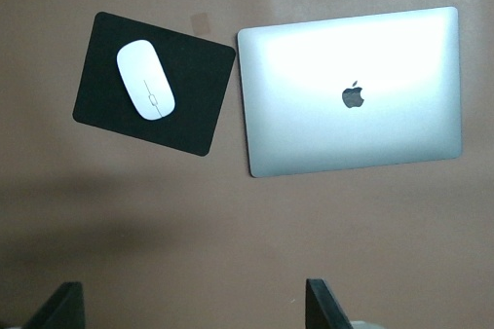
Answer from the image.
Prompt: How much is the width of the silver-grey laptop at pixel (355, 92)?
1. 7.0cm 2. 12.1cm 3. 4.0cm 4. 20.8cm
Response: 4

Prompt: Can u tell how long the silver-grey laptop at pixel (355, 92) is
1. 30.0cm 2. 48.6cm
Response: 1

Prompt: Please report the distance between the lens and the silver-grey laptop at pixel (355, 92).
1. 52.6cm 2. 30.2cm 3. 91.6cm 4. 17.4cm
Response: 1

